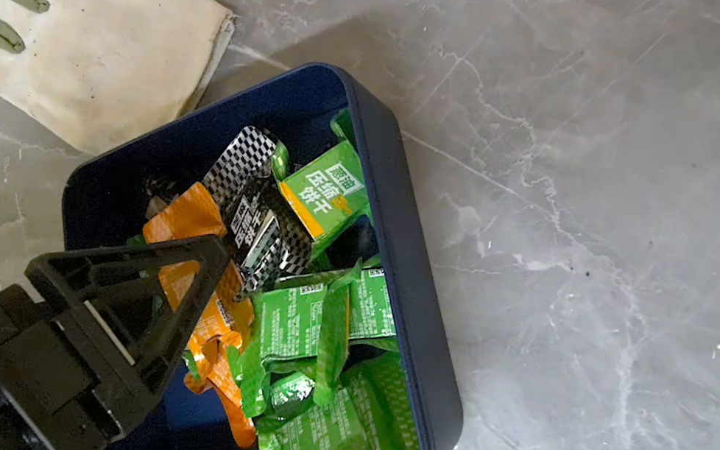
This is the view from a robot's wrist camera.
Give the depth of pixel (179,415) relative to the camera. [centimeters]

32 centimeters

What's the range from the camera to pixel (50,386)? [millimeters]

183 millimeters

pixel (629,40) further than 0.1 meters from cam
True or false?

True

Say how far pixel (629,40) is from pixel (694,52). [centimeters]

3 centimeters

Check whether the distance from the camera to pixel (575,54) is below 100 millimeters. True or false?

False

